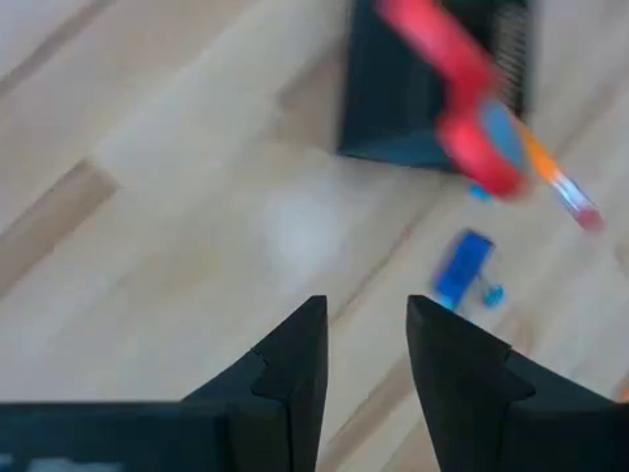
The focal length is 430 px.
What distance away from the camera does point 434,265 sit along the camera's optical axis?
28.7 cm

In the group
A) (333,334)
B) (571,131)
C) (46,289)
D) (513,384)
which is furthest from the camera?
(571,131)

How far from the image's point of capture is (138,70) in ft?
0.747

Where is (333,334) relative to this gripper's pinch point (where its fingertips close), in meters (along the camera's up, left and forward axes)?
(-0.043, 0.002, 0.160)

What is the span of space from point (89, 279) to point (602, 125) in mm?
374

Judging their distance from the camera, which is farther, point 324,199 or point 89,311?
point 324,199

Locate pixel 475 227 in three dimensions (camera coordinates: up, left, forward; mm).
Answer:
(6, -113, 294)

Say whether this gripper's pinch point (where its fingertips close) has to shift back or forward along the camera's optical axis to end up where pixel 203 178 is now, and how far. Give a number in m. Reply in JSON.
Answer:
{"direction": "forward", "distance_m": 0.132}

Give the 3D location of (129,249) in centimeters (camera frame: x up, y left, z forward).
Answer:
(-0.7, 10.0, 23.2)

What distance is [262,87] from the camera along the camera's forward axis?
0.246m

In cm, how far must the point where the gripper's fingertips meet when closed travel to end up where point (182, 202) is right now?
16.1

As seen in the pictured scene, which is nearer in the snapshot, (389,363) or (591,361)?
(389,363)

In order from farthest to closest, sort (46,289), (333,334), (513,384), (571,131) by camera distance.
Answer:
(571,131)
(333,334)
(46,289)
(513,384)

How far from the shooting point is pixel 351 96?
250 millimetres

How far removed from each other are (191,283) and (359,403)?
134 mm

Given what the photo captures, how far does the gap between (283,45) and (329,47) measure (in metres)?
0.028

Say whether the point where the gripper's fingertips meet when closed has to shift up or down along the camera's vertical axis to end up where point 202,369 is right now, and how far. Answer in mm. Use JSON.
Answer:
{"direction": "down", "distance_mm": 57}

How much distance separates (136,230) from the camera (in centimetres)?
23.2

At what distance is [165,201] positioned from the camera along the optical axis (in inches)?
9.27

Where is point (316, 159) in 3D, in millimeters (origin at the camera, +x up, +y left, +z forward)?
(46, -1, 258)

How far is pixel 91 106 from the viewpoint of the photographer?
222 millimetres

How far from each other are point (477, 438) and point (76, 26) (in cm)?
25.2

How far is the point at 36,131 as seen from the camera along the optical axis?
8.51 inches

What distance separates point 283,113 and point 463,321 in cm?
19.3

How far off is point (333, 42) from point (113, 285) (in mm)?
188

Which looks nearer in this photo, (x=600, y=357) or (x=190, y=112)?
(x=190, y=112)

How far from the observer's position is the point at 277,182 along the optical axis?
0.252m
